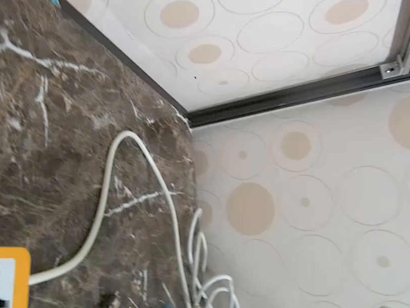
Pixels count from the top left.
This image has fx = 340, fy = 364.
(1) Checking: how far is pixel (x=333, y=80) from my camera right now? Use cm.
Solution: 71.9 centimetres
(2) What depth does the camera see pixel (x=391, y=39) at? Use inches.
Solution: 24.3 inches
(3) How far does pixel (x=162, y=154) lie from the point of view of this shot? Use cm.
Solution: 56.8 centimetres
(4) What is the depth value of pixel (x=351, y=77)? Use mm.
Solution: 708 millimetres
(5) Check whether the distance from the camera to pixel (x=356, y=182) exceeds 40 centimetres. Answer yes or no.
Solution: yes
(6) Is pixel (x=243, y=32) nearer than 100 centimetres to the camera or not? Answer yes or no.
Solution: yes
